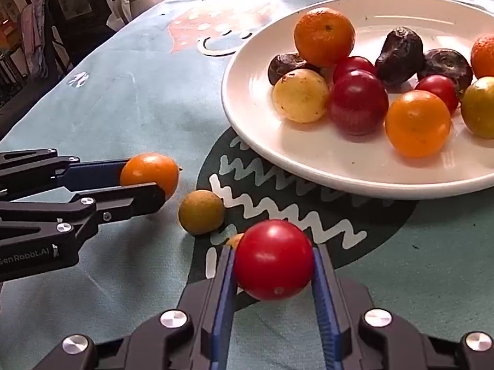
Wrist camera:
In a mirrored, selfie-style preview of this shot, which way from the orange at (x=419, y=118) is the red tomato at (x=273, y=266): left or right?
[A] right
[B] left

[A]

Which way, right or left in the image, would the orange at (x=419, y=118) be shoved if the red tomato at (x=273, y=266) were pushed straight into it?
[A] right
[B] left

[A]

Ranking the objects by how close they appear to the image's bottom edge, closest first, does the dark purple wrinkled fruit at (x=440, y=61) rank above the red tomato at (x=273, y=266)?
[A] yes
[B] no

[B]

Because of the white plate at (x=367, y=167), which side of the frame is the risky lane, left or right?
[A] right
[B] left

[A]

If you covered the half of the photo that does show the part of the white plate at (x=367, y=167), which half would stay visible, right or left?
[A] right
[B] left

[B]

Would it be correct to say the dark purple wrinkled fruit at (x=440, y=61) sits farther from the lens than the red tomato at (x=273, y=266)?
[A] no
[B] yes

[B]

